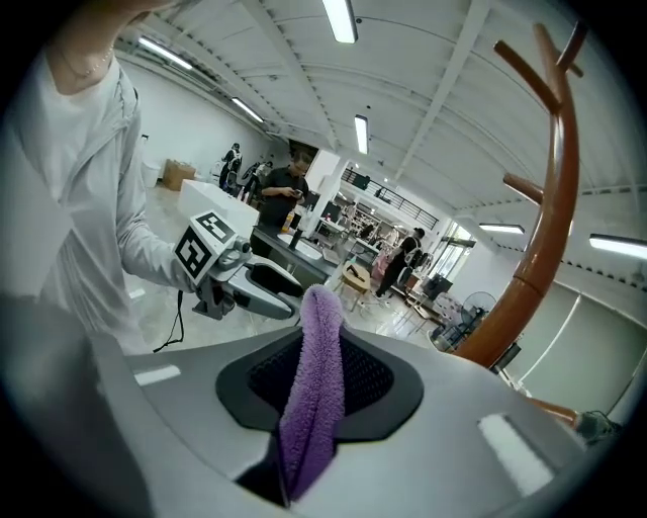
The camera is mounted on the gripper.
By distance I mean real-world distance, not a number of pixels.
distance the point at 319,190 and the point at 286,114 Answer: Best guess: 7.9 feet.
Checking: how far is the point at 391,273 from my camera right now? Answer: 9.8 feet from the camera.
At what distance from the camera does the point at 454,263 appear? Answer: It's 14.7 feet away.
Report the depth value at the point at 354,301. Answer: The camera is 8.3 feet from the point at 354,301.
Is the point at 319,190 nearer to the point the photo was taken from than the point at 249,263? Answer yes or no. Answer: No
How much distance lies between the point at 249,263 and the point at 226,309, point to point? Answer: Straight line: 0.3 feet.
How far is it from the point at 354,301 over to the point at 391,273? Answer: Approximately 3.5 feet.
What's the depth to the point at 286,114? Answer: The camera is 10.4 feet from the point at 286,114.
